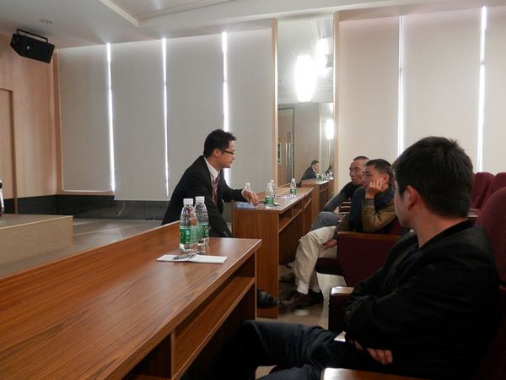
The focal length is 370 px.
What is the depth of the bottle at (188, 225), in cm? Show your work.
Edges: (188, 198), (188, 253)
Actual size ≈ 20.6 cm
Size in the image = 253 − 198 = 55 px
Distance = focal length × actual size / size in the image = 370 × 20.6 / 55 = 138.6 cm
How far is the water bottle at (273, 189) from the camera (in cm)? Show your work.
Edges: (271, 179), (275, 196)
Actual size ≈ 17.6 cm
Size in the image = √((275 − 271)² + (196 − 179)²) = 17 px
Distance = focal length × actual size / size in the image = 370 × 17.6 / 17 = 383.1 cm
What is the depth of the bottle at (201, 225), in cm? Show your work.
Edges: (200, 196), (204, 254)
Actual size ≈ 23.3 cm
Size in the image = √((204 − 200)² + (254 − 196)²) = 58 px
Distance = focal length × actual size / size in the image = 370 × 23.3 / 58 = 148.6 cm
